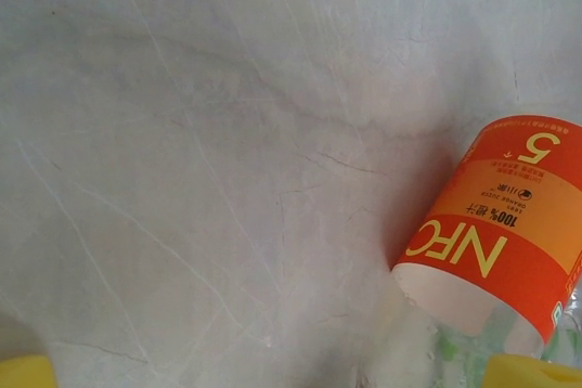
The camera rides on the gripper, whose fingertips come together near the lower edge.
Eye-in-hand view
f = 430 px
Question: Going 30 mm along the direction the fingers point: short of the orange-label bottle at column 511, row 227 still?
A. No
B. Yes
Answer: B

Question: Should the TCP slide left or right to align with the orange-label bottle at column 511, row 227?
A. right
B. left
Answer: A

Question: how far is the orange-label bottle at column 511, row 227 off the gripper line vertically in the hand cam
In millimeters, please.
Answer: Up 6 mm.

